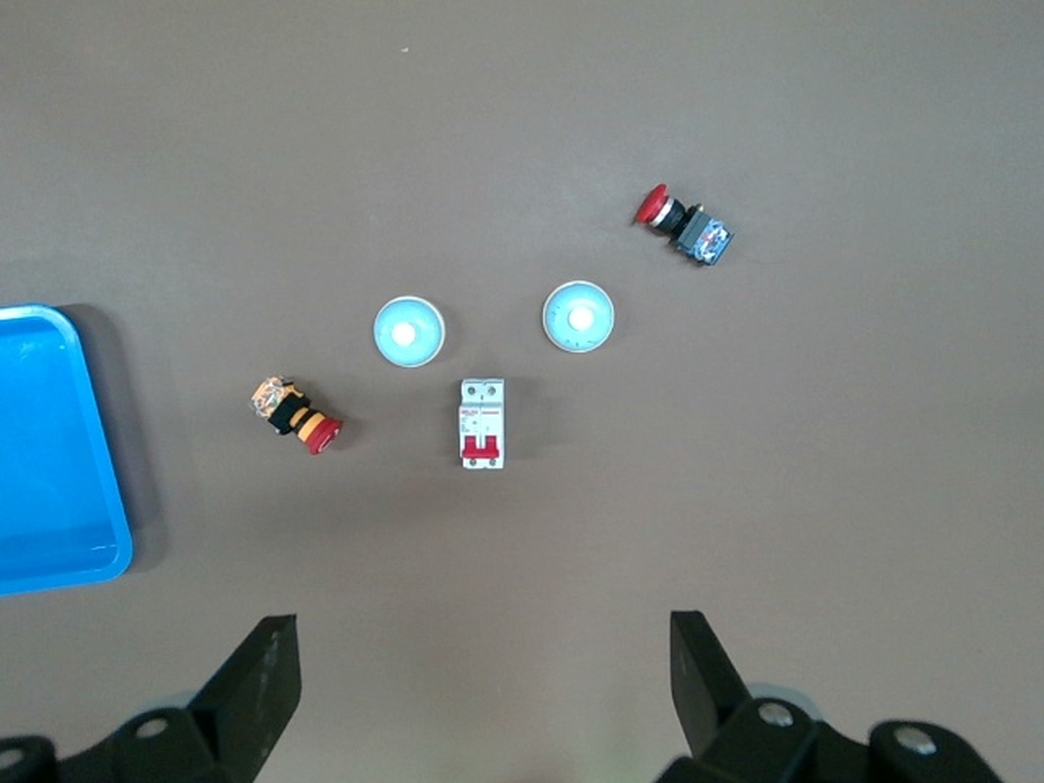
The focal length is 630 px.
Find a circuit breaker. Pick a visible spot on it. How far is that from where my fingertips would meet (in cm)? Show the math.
Where the fingertips would meet: pixel (484, 624), depth ≈ 16.4 cm
Circuit breaker: pixel (480, 392), depth ≈ 54.8 cm
Ahead = object depth - fingertip depth = 54.8 - 16.4 = 38.4 cm
Right of the fingertips ≈ -2.8 cm
Down from the fingertips ≈ -6.1 cm
Distance = √(ahead² + right² + down²) = √(38.4² + (-2.8)² + (-6.1)²) = 39.0 cm
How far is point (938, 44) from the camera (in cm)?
53.5
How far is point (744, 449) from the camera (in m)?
0.60
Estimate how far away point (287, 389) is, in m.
0.57
